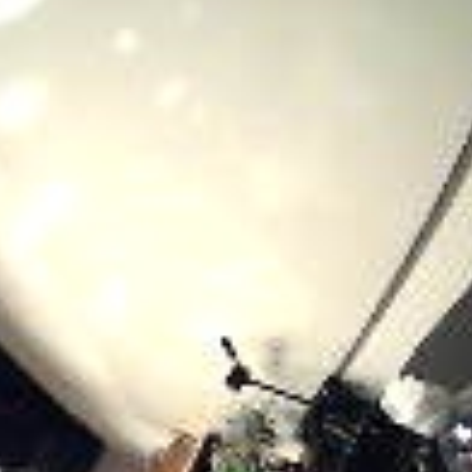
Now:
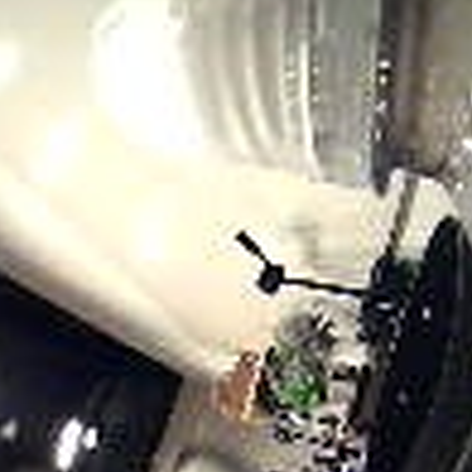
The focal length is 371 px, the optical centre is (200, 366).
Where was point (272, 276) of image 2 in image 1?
[238, 376]
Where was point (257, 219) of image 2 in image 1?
[238, 328]
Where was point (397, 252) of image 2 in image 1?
[346, 372]
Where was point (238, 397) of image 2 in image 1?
out of view
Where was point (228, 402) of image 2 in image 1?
out of view
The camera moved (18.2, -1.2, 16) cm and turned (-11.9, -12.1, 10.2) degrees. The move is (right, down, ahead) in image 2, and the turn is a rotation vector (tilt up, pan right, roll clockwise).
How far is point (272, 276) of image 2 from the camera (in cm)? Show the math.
Same point in image 1: (238, 376)
Lens distortion: small
Without the rotation = (238, 376) rotated by (11.9, 12.1, -10.2) degrees = (316, 282)
Disparity in x = 316 - 272 = 44 px
Pixels from centre = 316 - 200 = 116 px
Depth = (focal length · move right - pixels from centre · move ahead) / disparity = (371 · 18.2 - 116 · 16) / 44 = (6752.2 - 1856) / 44 = 4896.2 / 44 = 111.3 cm
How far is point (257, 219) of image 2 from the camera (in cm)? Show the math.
Same point in image 1: (238, 328)
Lens distortion: too large to triangulate
Estimated depth ≈ 103.2 cm
